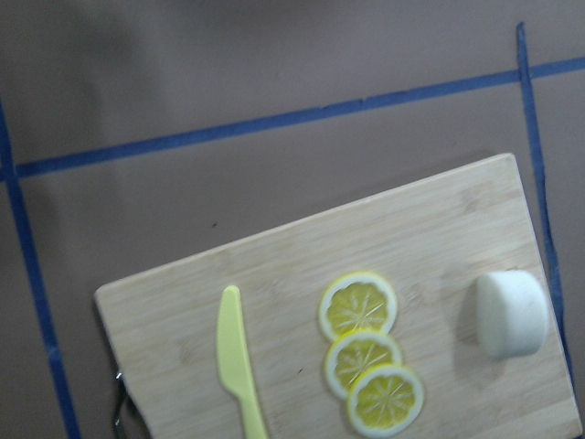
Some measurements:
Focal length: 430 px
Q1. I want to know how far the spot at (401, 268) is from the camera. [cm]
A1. Approximately 32.8 centimeters

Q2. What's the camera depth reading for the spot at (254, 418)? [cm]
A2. Approximately 31.9 centimeters

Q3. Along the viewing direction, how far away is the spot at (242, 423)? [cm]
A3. Approximately 32.2 centimeters

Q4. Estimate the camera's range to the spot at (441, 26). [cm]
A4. Approximately 33.7 centimeters

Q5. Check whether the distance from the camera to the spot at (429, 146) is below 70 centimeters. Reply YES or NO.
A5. YES

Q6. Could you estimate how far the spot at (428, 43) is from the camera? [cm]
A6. Approximately 33.7 centimeters

